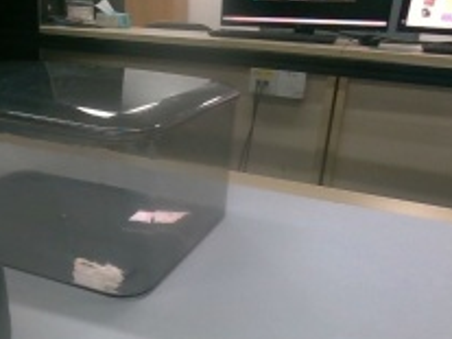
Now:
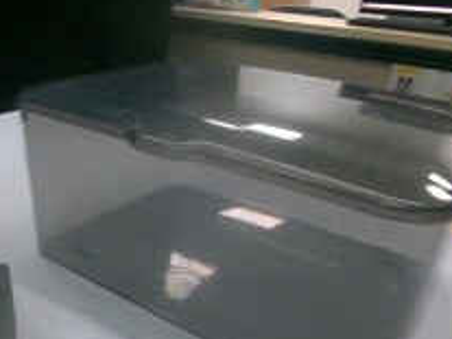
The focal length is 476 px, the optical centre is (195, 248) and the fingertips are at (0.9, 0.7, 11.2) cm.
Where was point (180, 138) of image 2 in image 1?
out of view
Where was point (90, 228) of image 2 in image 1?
out of view
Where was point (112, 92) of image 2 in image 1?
out of view
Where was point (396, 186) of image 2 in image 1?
[121, 121]
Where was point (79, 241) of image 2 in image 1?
out of view
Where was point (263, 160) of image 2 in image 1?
[23, 115]
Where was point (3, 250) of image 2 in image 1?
out of view
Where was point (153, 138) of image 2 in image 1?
out of view
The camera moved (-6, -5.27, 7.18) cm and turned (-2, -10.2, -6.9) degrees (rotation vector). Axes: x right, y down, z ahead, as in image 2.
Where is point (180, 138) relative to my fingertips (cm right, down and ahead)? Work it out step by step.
In image 1: out of view, so can't triangulate
Estimated depth ~ 20.4 cm
Right of the camera = (x - centre x) * depth / focal length = (180 - 195) * 20.4 / 476 = -0.6 cm
Down from the camera = (y - centre y) * depth / focal length = (138 - 248) * 20.4 / 476 = -4.7 cm
Offset = (right, down, depth) - fingertips = (-0.6, -4.7, 20.4) - (0.9, 0.7, 11.2) = (-1.5, -5.4, 9.2) cm
Between the fingers? no
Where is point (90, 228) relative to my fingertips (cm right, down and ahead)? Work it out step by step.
In image 1: out of view, so can't triangulate
Estimated depth ~ 26.2 cm
Right of the camera = (x - centre x) * depth / focal length = (90 - 195) * 26.2 / 476 = -5.8 cm
Down from the camera = (y - centre y) * depth / focal length = (228 - 248) * 26.2 / 476 = -1.1 cm
Offset = (right, down, depth) - fingertips = (-5.8, -1.1, 26.2) - (0.9, 0.7, 11.2) = (-6.7, -1.8, 15.0) cm
Between the fingers? no
